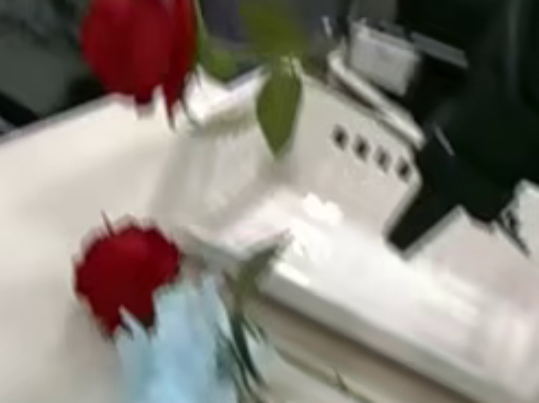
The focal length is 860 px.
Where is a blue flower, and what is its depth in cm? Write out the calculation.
Location: (180, 386)
Opposite edges: (127, 387), (236, 384)
Apparent size = sqrt((236 - 127)^2 + (387 - 384)^2) = 109 px
Physical size ≈ 6.5 cm
Depth = focal length * physical size / apparent size = 860 * 6.5 / 109 = 51.3 cm
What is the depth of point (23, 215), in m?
0.681
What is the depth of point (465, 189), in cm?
49.6
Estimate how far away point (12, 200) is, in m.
0.691
